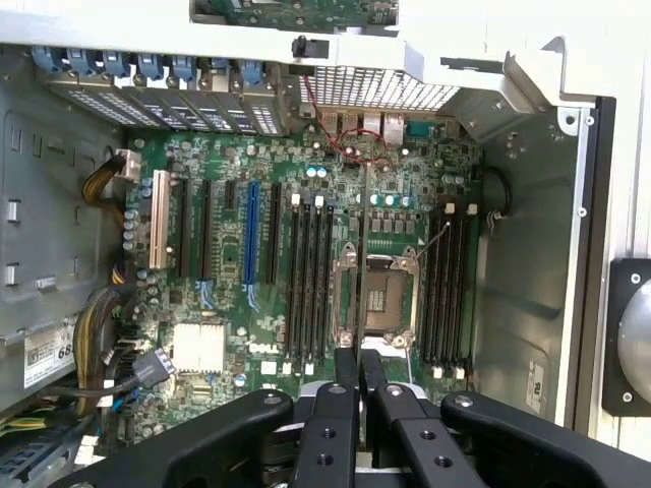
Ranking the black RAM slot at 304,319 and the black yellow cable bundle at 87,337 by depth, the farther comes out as the black RAM slot.
